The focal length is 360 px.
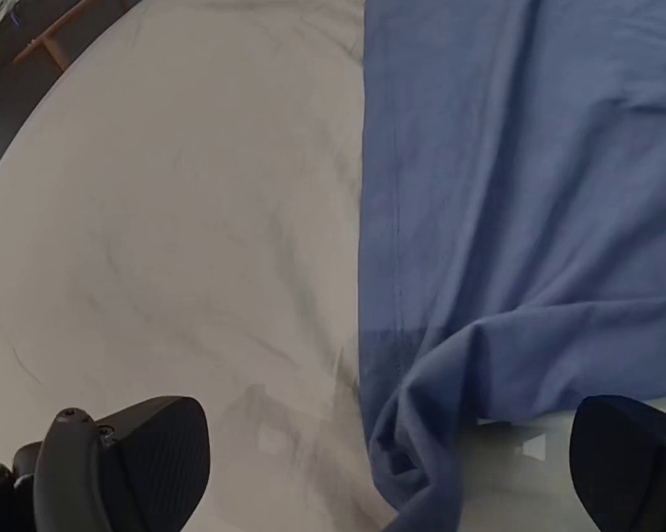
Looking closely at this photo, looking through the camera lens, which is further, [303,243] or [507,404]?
[303,243]

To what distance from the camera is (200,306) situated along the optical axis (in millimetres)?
187

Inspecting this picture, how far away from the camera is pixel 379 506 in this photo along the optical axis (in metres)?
0.12

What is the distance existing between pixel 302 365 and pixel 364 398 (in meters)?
0.03

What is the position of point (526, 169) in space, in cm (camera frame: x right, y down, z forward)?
(9.8, -4.8, 16.0)

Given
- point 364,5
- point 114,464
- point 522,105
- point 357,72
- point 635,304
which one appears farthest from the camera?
point 364,5

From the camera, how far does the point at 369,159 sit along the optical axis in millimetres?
197

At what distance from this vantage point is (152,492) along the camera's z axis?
63 mm

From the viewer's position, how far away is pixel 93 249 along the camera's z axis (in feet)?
0.80

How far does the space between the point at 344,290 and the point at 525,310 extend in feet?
0.26

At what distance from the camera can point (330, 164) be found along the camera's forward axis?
0.20 m

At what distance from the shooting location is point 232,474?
141 millimetres

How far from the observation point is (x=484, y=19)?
239 millimetres

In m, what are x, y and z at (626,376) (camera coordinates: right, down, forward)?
(0.105, 0.045, 0.099)

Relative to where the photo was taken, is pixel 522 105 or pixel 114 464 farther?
pixel 522 105

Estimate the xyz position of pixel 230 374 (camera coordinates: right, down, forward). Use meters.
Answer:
(-0.049, 0.051, 0.164)

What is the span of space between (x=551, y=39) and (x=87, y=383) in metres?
0.41

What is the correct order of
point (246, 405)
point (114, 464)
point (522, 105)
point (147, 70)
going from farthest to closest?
point (147, 70), point (522, 105), point (246, 405), point (114, 464)

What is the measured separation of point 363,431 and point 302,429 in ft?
0.09

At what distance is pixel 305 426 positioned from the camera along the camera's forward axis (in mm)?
142

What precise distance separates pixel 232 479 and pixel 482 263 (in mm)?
145

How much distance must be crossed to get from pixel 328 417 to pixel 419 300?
62 millimetres
